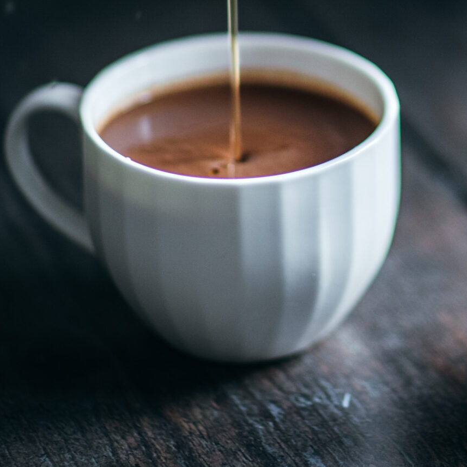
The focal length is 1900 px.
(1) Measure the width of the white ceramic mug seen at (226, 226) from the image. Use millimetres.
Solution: approx. 93 millimetres
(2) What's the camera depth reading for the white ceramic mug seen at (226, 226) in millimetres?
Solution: approx. 522 millimetres
